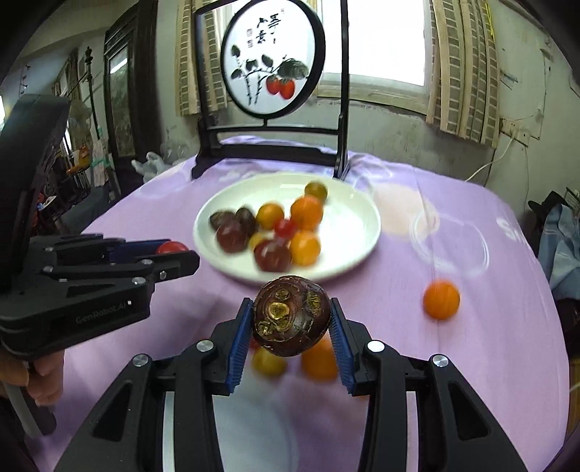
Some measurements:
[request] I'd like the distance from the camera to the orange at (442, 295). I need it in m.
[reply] That's 0.189m.
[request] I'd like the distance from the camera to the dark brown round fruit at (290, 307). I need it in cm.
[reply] Roughly 10.6cm.
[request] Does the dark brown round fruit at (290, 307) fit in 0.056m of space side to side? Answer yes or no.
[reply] Yes
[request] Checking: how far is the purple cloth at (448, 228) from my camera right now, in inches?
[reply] 11.8in from the camera.
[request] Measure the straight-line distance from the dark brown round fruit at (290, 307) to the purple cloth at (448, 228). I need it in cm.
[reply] ~32.9cm
